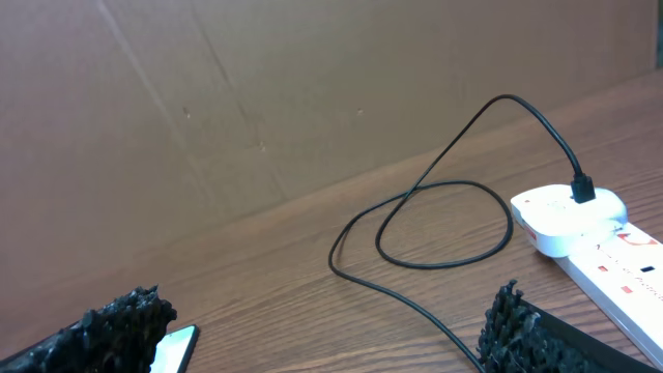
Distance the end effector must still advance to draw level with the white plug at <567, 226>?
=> 0.160 m
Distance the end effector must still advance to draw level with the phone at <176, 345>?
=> 0.211 m
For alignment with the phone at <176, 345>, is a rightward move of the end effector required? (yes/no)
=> no
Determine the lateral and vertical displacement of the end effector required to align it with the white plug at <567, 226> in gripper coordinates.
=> 0.191 m right and 0.070 m down
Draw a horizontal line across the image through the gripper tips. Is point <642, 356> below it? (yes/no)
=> yes
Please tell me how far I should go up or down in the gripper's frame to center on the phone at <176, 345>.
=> 0.270 m down
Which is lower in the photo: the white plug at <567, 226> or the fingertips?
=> the fingertips
